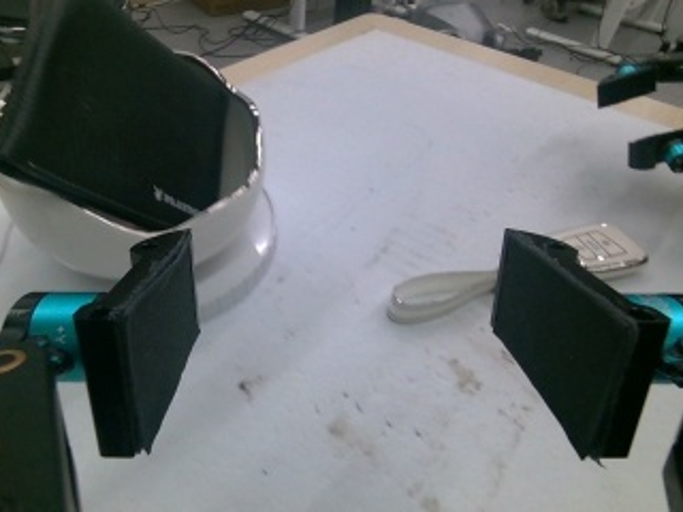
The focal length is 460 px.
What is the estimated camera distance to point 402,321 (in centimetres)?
27.0

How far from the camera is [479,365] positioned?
258mm

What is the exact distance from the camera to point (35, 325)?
74mm

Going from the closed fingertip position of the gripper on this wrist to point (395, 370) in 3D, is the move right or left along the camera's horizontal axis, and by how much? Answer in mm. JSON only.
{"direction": "right", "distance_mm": 28}

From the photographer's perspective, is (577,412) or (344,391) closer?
(577,412)

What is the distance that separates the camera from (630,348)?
0.07 m

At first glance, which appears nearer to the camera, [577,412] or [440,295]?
[577,412]

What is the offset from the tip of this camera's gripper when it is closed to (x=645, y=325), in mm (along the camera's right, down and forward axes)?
(44, 3, -42)

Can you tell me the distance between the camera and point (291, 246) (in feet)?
1.01

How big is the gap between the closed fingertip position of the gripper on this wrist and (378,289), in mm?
177

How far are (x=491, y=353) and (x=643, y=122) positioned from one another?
37.1cm

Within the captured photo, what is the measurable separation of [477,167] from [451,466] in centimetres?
25.8

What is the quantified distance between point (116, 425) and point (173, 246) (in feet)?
0.12

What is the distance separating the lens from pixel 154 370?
7.9cm

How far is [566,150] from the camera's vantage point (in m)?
0.44

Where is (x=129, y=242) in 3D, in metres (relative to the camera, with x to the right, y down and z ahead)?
(-0.096, -0.006, 0.201)

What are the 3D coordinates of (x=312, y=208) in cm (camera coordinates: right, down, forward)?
(-2.2, -3.5, 33.8)

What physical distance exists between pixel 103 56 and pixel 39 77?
1.40 inches

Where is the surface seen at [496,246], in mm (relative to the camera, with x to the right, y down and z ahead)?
(107, -7, 331)

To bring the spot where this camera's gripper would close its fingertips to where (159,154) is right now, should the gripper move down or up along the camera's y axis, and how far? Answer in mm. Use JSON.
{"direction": "up", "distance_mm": 57}

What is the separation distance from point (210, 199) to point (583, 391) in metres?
0.21

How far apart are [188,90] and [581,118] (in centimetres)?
40.7

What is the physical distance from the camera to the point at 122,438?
0.07m

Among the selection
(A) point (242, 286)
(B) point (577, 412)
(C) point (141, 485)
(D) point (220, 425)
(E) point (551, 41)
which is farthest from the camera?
(E) point (551, 41)

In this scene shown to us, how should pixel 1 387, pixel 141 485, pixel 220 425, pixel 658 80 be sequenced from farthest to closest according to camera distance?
pixel 658 80 > pixel 220 425 > pixel 141 485 > pixel 1 387

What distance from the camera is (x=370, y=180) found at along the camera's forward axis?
37.0 cm

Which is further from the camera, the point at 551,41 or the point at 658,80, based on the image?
the point at 551,41
